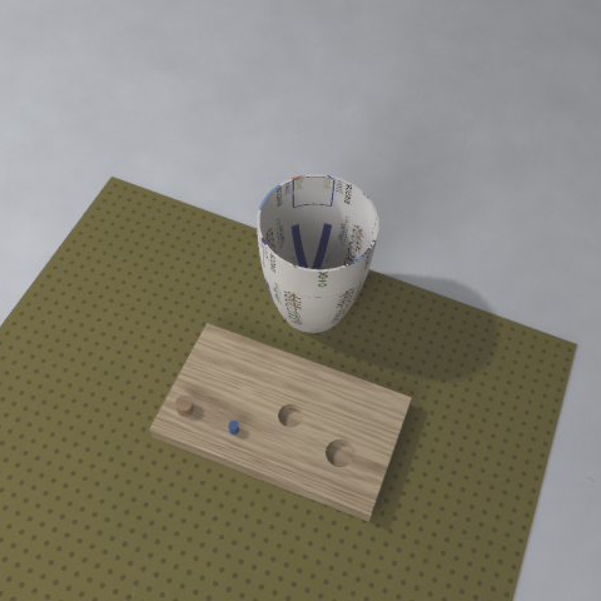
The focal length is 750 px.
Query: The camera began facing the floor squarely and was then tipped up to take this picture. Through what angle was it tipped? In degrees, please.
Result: 32
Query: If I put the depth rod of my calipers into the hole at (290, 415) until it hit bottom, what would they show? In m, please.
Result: 0.007
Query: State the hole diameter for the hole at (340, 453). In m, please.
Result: 0.019
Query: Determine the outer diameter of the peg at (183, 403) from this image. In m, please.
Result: 0.011
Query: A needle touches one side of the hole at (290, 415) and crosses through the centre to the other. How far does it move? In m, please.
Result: 0.017
